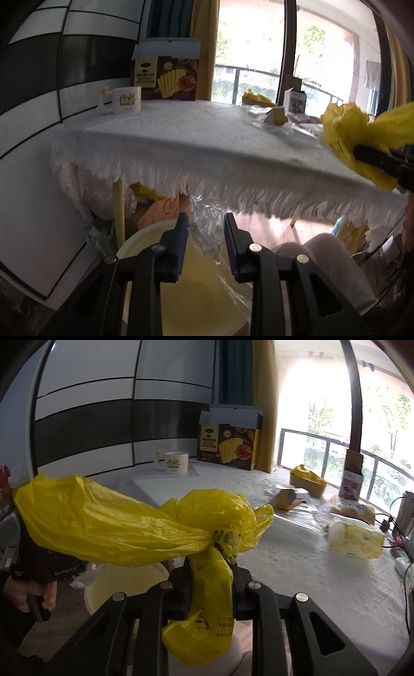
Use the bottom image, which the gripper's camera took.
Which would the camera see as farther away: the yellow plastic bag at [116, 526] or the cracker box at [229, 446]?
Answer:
The cracker box is the farther one.
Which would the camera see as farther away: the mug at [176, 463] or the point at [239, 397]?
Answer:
The point at [239, 397] is the farther one.
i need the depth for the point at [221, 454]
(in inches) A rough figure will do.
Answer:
It's roughly 32 in from the lens.
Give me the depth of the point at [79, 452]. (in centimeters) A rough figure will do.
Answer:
I'd estimate 53 cm.
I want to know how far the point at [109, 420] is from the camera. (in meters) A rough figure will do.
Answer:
Approximately 0.57 m.
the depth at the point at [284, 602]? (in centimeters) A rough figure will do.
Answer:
Approximately 7 cm.
